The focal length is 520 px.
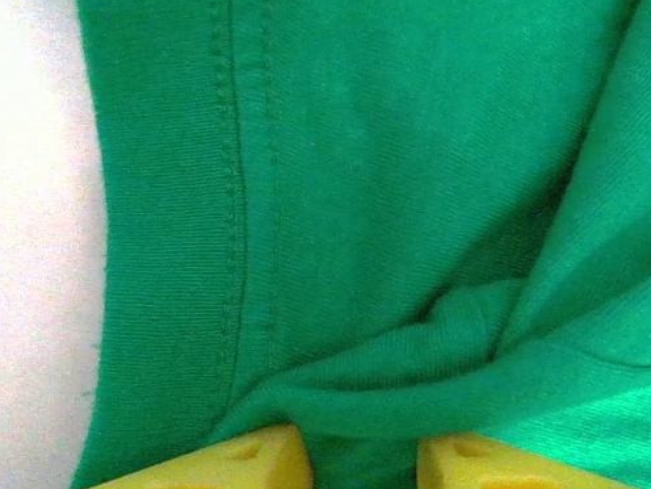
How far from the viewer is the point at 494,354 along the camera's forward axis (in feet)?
0.280

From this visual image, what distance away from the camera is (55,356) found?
0.080 metres

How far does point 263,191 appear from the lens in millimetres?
81

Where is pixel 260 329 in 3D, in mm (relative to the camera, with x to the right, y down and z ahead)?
(-10, 14, 84)

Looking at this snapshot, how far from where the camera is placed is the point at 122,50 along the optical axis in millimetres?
79

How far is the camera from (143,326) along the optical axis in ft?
0.263

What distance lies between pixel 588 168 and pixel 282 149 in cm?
5.1

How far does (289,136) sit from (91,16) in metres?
0.034

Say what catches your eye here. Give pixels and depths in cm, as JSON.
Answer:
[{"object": "stitched hem", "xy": [231, 141], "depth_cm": 8.0}]

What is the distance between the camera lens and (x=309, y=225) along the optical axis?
8.4cm

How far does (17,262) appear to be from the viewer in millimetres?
78

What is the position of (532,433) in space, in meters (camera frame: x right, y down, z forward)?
(0.035, 0.032, 0.086)

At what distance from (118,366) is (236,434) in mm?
21

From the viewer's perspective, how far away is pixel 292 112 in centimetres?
8.2
